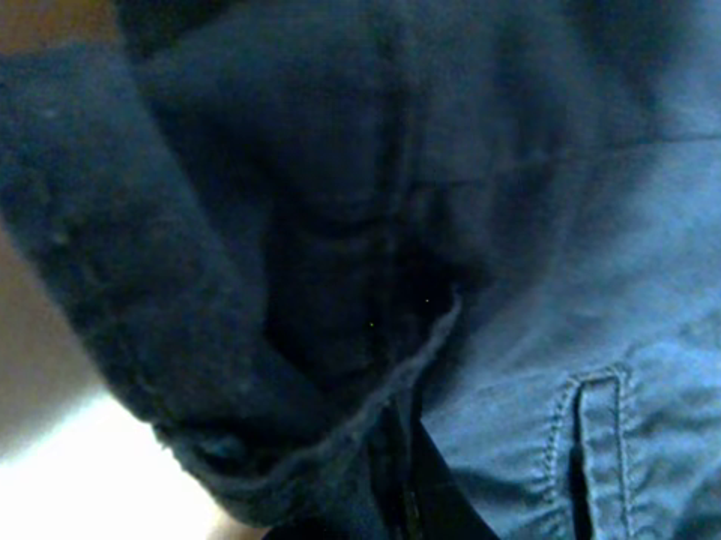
Report the depth value at the shorts at (615, 225). (in millimetres) Just the number. -> 131
I need to know which is nearer the camera, pixel (685, 134) or pixel (181, 444). -> pixel (181, 444)
Estimate how far from the lens pixel (535, 386) is. (in millimetres) Just the number. -> 136
